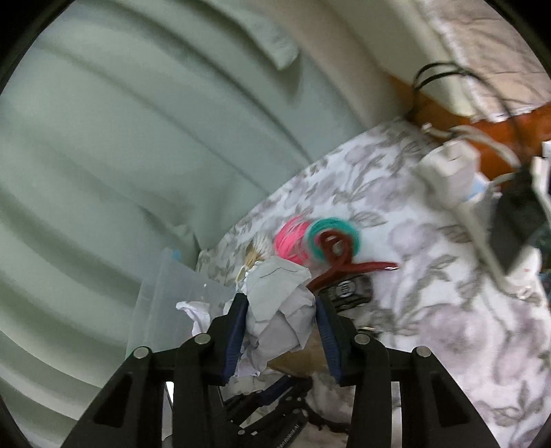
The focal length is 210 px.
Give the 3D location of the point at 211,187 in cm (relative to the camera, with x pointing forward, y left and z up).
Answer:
(42.5, 14.5, 11.5)

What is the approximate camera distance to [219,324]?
0.087m

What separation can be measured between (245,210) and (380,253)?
339 mm

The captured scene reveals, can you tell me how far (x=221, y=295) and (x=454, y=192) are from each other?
0.373 m

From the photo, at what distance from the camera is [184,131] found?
337mm

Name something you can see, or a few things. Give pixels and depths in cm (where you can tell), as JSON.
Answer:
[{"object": "clear plastic container", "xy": [172, 296]}, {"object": "floral bedspread", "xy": [430, 310], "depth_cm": 15.5}, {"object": "crumpled white paper ball", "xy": [280, 310], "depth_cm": 9.9}]

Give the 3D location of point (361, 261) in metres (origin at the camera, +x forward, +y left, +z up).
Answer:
(0.242, -0.100, -0.024)

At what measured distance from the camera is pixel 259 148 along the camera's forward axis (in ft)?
1.138

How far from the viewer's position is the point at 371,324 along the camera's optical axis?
0.643 ft

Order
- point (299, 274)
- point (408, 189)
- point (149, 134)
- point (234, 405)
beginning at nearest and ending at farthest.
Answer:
point (299, 274)
point (234, 405)
point (408, 189)
point (149, 134)

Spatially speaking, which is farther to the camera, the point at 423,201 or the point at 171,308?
the point at 171,308

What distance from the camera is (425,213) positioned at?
201 millimetres

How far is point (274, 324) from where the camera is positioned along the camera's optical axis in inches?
3.86

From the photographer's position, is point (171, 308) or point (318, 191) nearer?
point (171, 308)

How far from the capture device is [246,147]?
1.118ft

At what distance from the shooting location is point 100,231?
397mm

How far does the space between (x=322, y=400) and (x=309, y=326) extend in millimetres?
159

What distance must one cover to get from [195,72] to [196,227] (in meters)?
0.399
